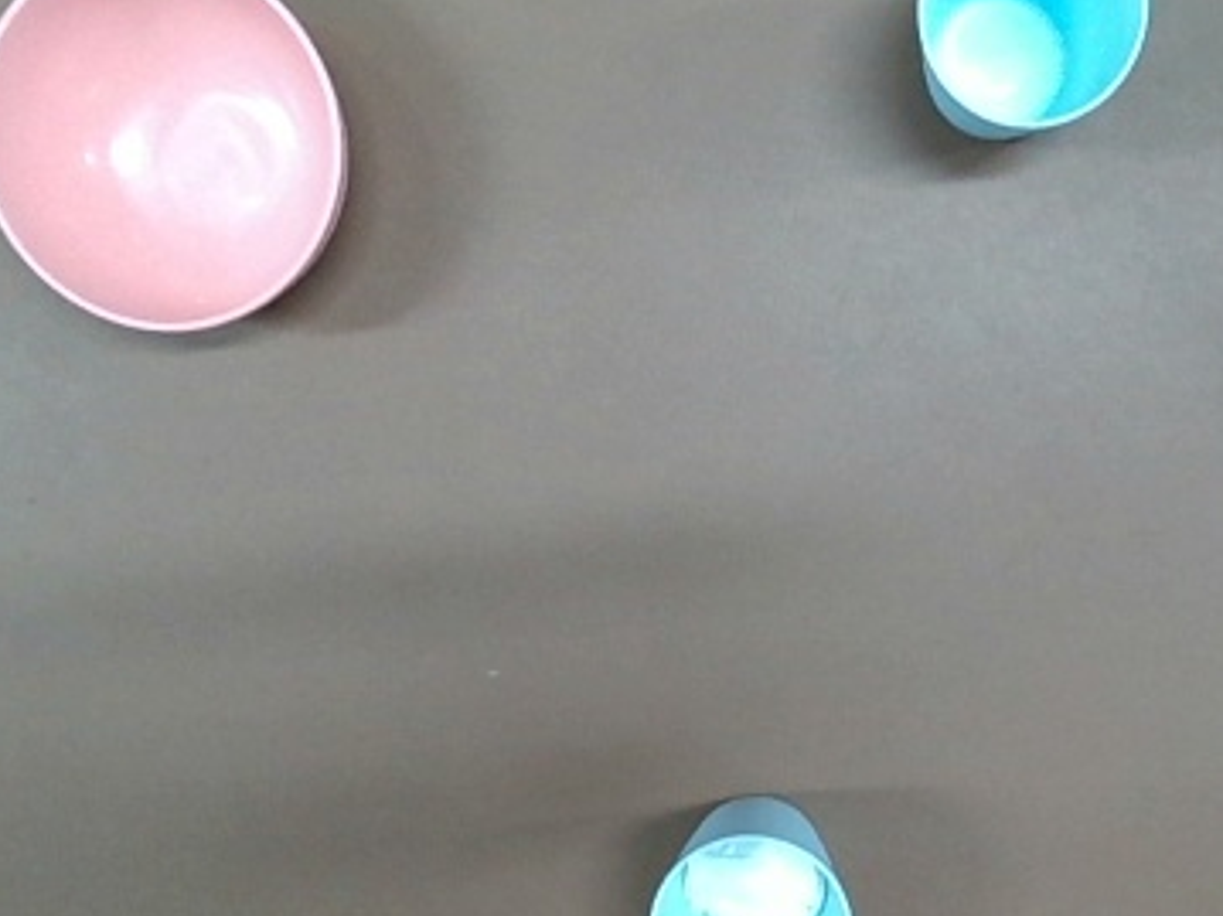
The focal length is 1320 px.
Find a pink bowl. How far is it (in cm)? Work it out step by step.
Position in the image: (155, 114)
Endpoints: (30, 265), (286, 10)
Span in pixels = sqrt((286 - 30)^2 + (265 - 10)^2) = 361 px
True span: about 13.6 cm
Distance = focal length * true span / span in pixels = 1320 * 13.6 / 361 = 49.7 cm
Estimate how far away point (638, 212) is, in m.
0.528
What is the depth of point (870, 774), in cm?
57.0
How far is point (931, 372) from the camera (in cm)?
53.8
